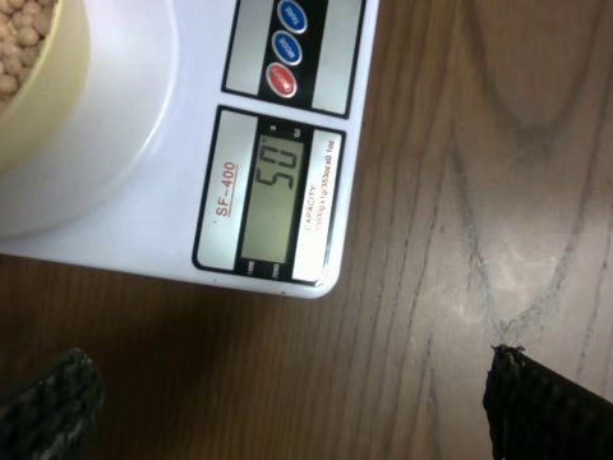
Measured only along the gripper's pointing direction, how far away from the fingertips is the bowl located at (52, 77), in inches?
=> 2.1 inches along the approach axis.
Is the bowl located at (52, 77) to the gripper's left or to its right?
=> Left for the bowl located at (52, 77).
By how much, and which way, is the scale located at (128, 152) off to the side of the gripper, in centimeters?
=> 6.1 centimeters to the left, roughly.
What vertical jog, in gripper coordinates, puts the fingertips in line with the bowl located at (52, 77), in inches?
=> Shift 2.4 inches up.
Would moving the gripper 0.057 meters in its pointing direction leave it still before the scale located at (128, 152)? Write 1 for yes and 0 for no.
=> 1
